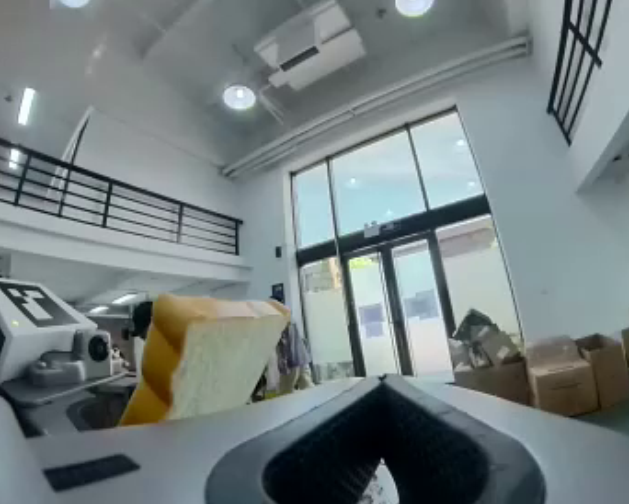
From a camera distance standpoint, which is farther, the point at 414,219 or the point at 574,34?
the point at 414,219

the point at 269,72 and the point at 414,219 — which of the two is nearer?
the point at 414,219

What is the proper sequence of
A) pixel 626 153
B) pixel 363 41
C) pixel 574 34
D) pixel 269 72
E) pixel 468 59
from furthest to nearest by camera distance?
1. pixel 269 72
2. pixel 363 41
3. pixel 468 59
4. pixel 626 153
5. pixel 574 34

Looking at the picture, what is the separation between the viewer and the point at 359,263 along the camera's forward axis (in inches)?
181.96

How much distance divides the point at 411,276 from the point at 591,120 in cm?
313.7

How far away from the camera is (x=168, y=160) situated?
493.8cm

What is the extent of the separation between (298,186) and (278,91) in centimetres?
191.4

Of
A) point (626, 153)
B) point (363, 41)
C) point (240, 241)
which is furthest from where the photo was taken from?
point (240, 241)

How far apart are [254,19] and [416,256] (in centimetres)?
462.9

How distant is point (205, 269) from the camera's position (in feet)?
16.453

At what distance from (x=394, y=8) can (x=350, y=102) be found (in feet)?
5.639

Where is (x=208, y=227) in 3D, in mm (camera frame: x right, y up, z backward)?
(-2045, 464, -5399)

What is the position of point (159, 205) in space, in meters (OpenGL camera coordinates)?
(-2.714, 0.780, -4.704)

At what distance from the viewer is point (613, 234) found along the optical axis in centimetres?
222.9

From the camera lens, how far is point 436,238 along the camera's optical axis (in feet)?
12.797

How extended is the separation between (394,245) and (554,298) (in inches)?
97.15

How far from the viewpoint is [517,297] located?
2933mm

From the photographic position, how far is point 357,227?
186.39 inches

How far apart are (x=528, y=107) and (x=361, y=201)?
313.3 centimetres

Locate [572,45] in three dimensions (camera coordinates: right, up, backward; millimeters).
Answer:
(2502, 2164, -1630)

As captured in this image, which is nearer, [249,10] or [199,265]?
[249,10]

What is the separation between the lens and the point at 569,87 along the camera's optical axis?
2.119m

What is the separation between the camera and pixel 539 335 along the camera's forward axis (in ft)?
8.846
